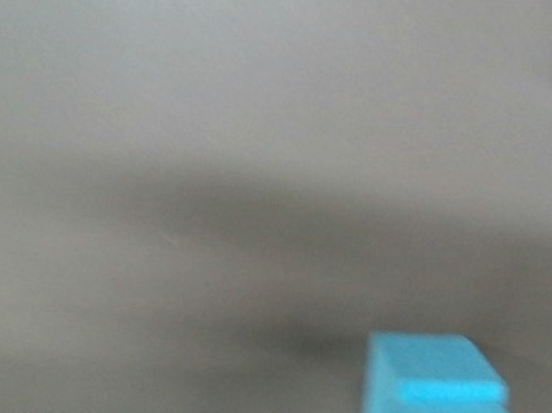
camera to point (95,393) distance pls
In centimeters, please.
38.4 cm
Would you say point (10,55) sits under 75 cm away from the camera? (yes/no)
yes
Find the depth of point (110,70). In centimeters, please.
34.1 cm
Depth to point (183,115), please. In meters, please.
0.349 m
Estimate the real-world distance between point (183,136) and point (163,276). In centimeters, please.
8.1 cm
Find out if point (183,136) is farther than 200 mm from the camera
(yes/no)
yes
